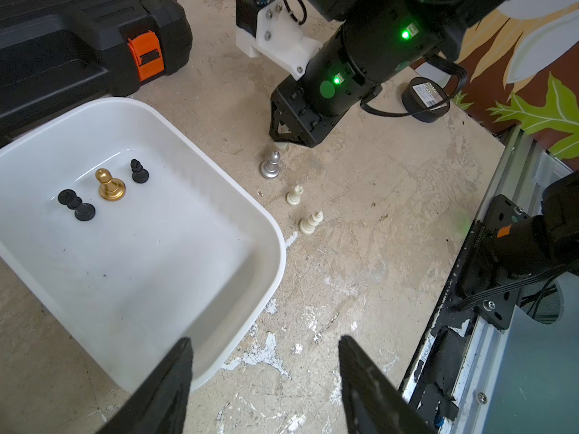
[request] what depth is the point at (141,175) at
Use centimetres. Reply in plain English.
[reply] Looking through the camera, the point at (141,175) is about 25.9 centimetres away.
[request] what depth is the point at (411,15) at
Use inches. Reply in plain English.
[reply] The point at (411,15) sits 6.2 inches from the camera.
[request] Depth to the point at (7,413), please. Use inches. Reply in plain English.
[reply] The estimated depth of the point at (7,413) from the camera is 6.9 inches.
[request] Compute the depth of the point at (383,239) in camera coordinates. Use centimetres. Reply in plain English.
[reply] The point at (383,239) is at a depth of 34.0 centimetres.
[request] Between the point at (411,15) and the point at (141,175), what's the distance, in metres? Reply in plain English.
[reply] Taking depth into account, the point at (411,15) and the point at (141,175) are 0.273 metres apart.
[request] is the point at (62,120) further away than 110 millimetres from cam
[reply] Yep.
